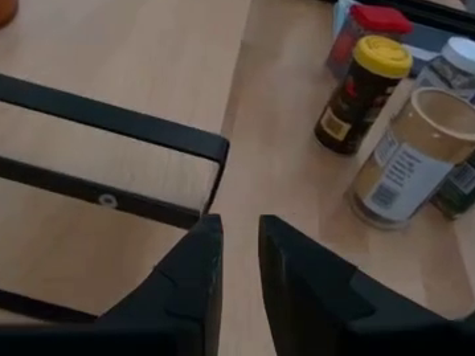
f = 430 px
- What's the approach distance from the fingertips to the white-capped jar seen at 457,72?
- In the gripper's forward direction, the gap from the tips to the white-capped jar seen at 457,72 measures 313 mm.
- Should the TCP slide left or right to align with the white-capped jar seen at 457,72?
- The white-capped jar seen at 457,72 lies to the gripper's right.
